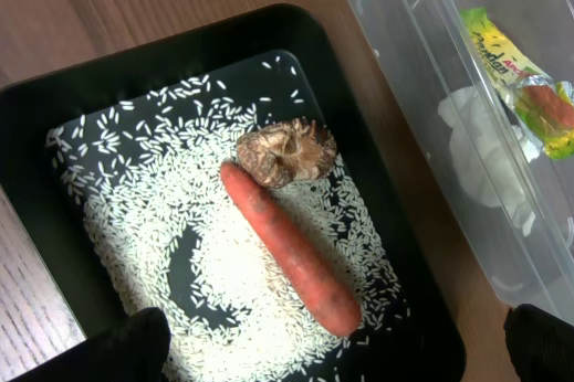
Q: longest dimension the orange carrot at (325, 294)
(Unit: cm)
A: 13.5
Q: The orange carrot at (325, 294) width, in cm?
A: 2.3
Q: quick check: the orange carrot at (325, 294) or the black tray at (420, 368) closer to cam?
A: orange carrot
